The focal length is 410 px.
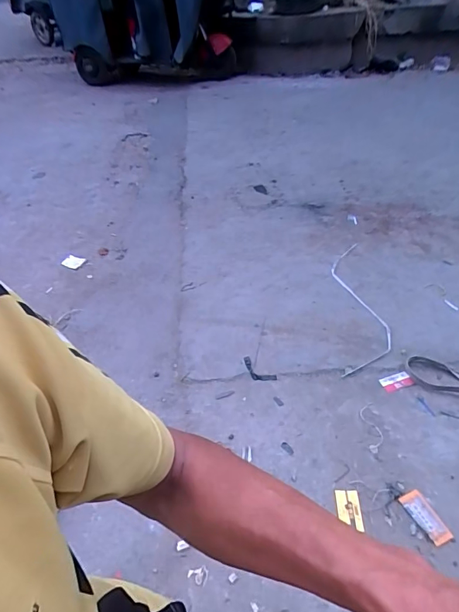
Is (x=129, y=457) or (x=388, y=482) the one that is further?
(x=388, y=482)

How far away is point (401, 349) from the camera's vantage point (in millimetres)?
1205

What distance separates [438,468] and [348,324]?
1.616 feet

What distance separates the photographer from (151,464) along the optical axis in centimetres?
33.6

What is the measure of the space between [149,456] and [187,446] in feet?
0.170

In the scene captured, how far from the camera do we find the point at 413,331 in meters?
1.251

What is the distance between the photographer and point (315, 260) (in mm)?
1546

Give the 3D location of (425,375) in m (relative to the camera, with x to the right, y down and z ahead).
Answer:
(0.553, 0.195, 1.144)

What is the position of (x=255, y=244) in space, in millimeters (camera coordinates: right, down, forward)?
(107, -254, 1673)

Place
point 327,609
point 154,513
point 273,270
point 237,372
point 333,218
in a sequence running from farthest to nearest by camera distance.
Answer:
point 333,218 → point 273,270 → point 237,372 → point 327,609 → point 154,513

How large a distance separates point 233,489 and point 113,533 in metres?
0.669

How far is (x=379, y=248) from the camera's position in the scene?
1.630 meters

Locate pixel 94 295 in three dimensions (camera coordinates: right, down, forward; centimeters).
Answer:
(-49.6, -4.0, 149.4)

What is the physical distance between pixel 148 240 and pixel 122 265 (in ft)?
0.527

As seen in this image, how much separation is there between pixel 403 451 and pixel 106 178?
1745 mm

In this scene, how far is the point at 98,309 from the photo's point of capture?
4.603ft

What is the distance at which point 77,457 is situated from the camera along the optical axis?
0.270 metres

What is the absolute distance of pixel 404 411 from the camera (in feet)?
3.511

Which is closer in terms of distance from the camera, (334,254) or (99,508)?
(99,508)

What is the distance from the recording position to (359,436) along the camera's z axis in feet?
3.377

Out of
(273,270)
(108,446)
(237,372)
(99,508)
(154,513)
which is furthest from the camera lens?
(273,270)

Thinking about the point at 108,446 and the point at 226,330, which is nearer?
the point at 108,446

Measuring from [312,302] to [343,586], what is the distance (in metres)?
1.141
